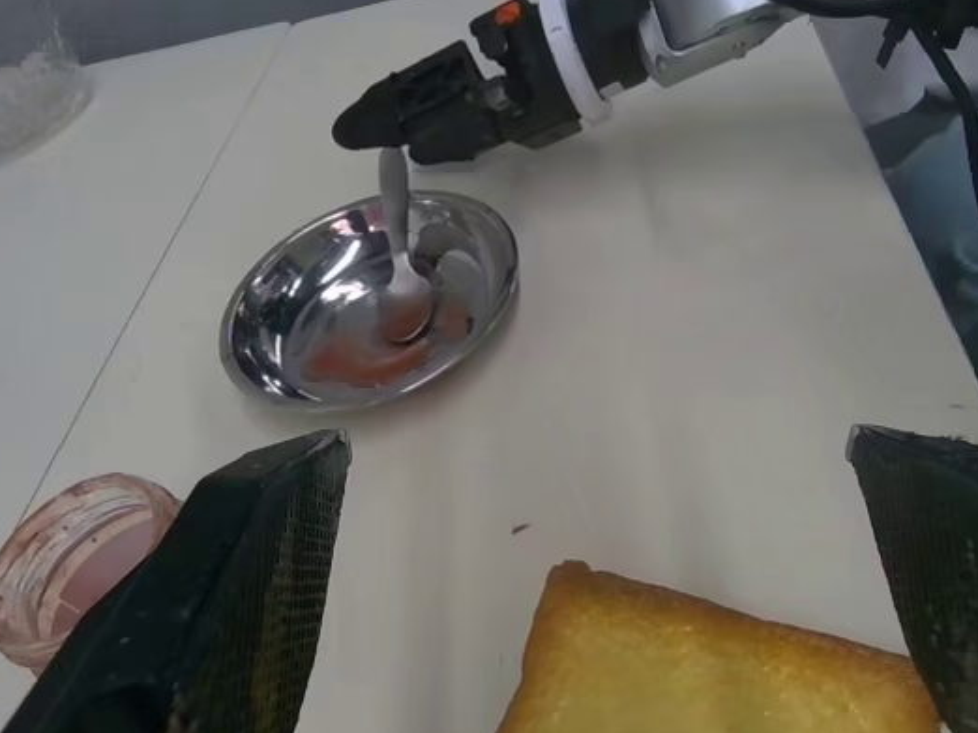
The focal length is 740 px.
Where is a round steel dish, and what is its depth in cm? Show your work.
Position in the image: (304, 345)
Edges: (229, 372), (511, 231)
Span in the image = √((511 - 229)² + (372 - 231)²) = 315 px
Physical span ≈ 13.6 cm
Depth = focal length × physical span / span in the image = 740 × 13.6 / 315 = 31.9 cm
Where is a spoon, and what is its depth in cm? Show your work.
Position in the image: (409, 302)
Edges: (406, 158), (406, 340)
Span in the image = 340 - 158 = 182 px
Physical span ≈ 8.8 cm
Depth = focal length × physical span / span in the image = 740 × 8.8 / 182 = 35.8 cm
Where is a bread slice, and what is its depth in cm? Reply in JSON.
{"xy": [666, 711], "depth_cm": 19.0}
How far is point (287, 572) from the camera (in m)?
0.077
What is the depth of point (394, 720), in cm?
22.8
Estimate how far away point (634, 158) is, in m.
0.387
